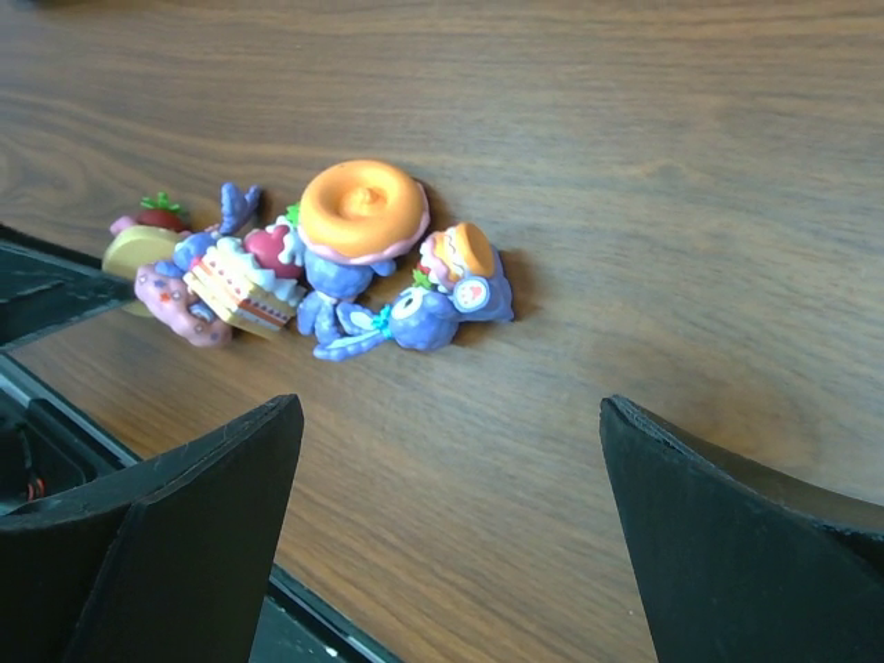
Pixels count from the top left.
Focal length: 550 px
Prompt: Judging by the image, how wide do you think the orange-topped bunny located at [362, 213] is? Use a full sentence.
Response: The estimated width of the orange-topped bunny located at [362, 213] is 5.9 cm.

